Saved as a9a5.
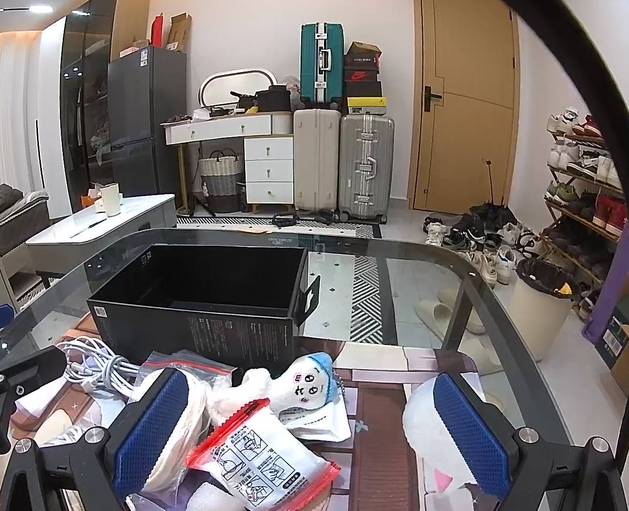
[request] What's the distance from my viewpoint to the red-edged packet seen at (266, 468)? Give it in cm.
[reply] 12
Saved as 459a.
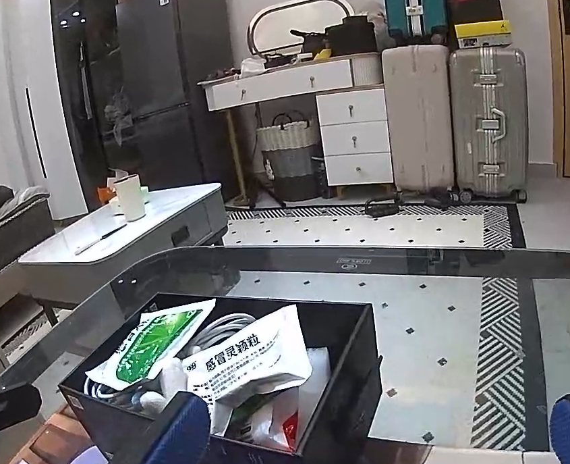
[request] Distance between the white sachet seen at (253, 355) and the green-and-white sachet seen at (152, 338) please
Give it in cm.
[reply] 8
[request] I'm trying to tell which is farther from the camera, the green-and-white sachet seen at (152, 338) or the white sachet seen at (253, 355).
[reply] green-and-white sachet
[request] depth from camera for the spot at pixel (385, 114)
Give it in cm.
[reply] 185
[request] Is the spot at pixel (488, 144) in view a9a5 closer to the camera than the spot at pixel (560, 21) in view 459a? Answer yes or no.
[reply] no
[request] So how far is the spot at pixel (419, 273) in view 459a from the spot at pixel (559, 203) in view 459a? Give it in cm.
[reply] 159
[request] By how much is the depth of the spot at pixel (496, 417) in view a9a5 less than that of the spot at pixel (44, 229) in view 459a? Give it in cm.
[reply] 175
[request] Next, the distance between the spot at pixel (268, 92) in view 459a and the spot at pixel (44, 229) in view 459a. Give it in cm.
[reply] 131
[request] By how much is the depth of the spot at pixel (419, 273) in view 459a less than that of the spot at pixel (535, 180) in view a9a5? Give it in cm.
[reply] 130
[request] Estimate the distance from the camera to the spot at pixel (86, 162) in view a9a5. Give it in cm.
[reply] 211
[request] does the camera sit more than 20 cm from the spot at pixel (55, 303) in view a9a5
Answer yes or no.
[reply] yes
